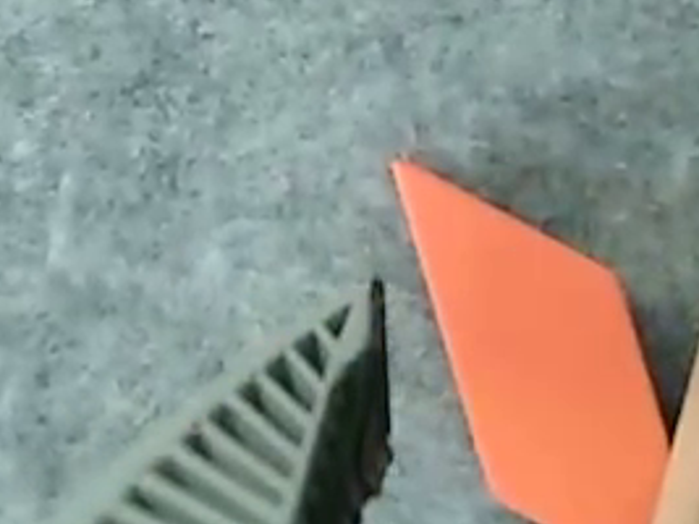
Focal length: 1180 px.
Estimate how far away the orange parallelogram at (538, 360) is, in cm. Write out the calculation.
Physical size ≈ 2.5 cm
Endpoints: (456, 385), (634, 331)
Size in pixels = √((634 - 456)² + (385 - 331)²) = 186 px
Depth = focal length · physical size / size in pixels = 1180 · 2.5 / 186 = 15.9 cm
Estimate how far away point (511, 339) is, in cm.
15.9
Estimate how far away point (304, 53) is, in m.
0.17
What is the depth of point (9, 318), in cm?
16.6
